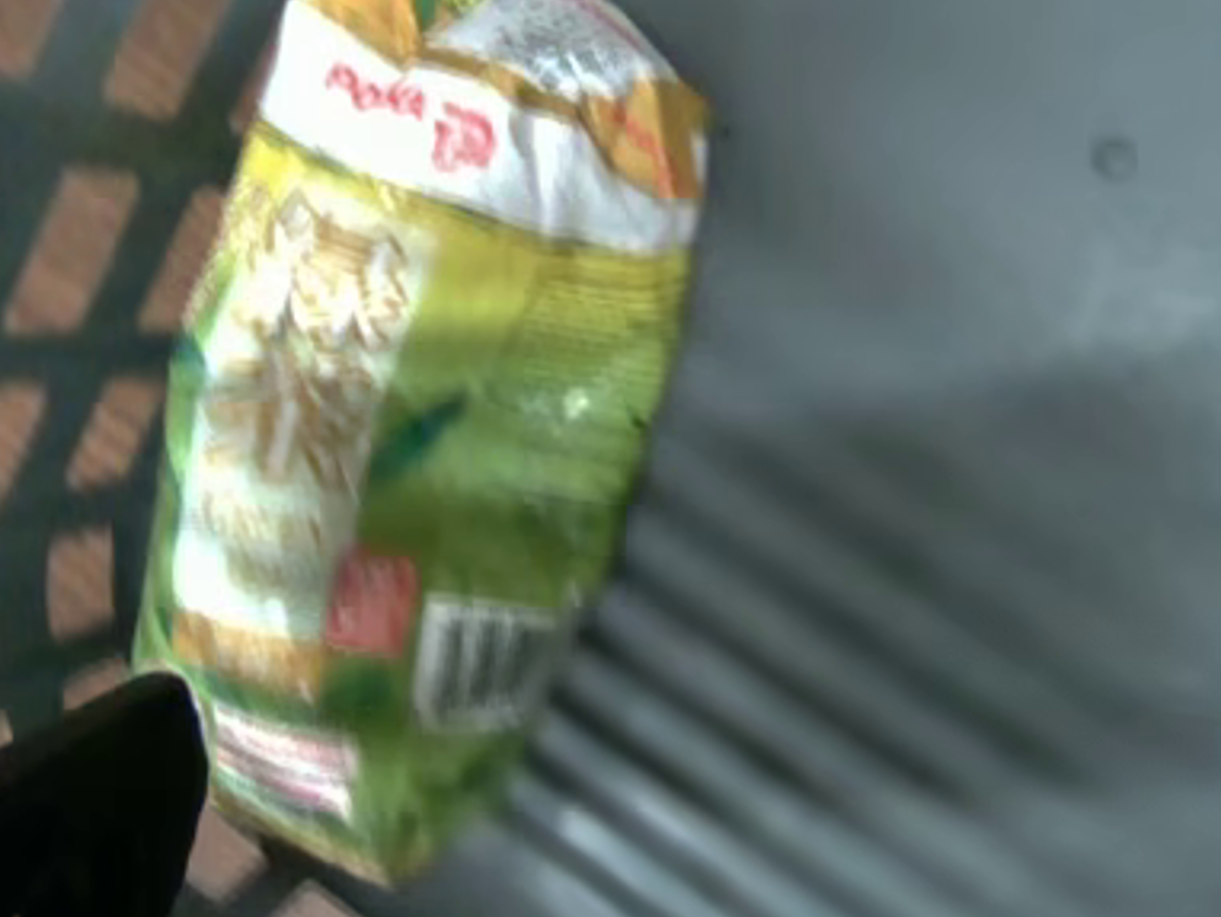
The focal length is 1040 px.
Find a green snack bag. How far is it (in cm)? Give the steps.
Position in the image: (442, 289)
Edge pixels: (184, 340), (635, 472)
Apparent size = sqrt((635 - 184)^2 + (472 - 340)^2) = 470 px
Physical size: about 7.2 cm
Depth = focal length * physical size / apparent size = 1040 * 7.2 / 470 = 15.9 cm
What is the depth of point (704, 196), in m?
0.178
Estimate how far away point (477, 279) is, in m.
0.153
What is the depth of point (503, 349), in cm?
16.0
